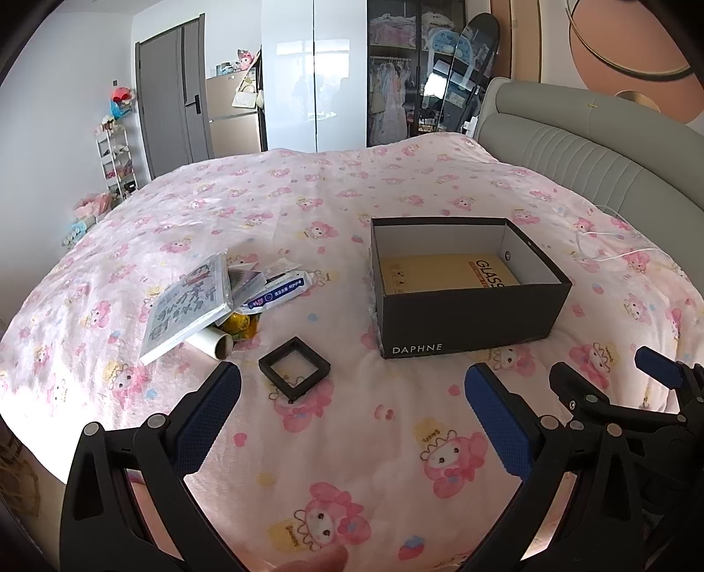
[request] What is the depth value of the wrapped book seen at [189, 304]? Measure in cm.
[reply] 35.1
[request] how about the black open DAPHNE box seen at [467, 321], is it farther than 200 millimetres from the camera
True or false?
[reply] true
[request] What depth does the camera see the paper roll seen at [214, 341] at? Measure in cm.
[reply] 34.3
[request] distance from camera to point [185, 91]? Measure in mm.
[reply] 1777
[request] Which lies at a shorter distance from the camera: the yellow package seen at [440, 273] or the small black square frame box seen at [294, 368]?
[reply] small black square frame box
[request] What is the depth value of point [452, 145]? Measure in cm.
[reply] 110.0
